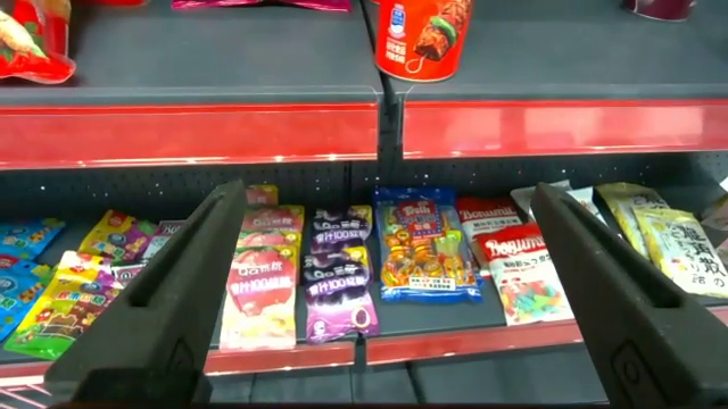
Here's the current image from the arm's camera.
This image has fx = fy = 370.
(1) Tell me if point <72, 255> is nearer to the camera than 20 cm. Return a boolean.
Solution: False
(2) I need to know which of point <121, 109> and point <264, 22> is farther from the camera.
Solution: Point <264, 22>
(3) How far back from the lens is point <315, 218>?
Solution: 69.7 cm
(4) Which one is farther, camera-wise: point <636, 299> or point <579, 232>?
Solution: Point <579, 232>
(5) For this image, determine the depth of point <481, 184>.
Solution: 76.2 cm
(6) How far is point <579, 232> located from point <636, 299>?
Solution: 2.5 cm
